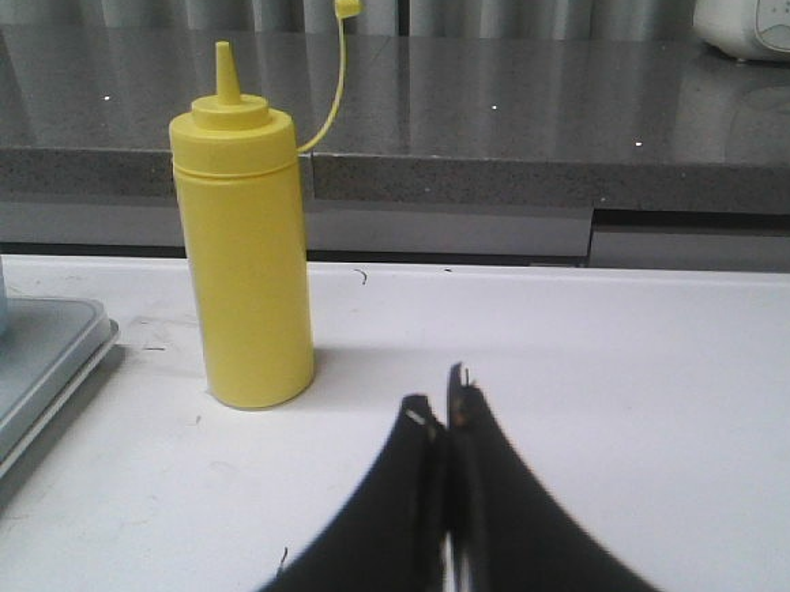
The distance between the lens and the scale at x=56, y=340 is 0.386 metres.
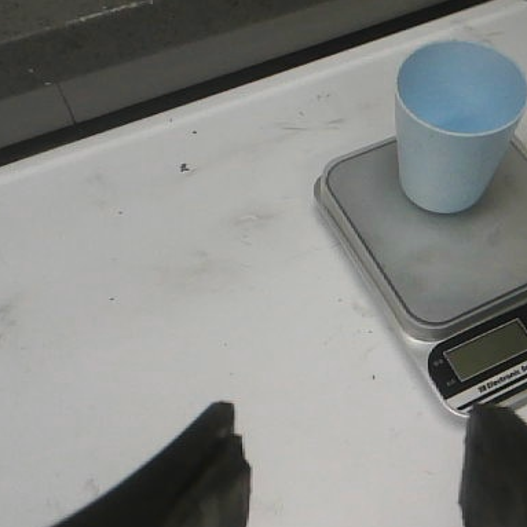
The distance between the lens and the scale at x=504, y=300 is 0.407 metres.
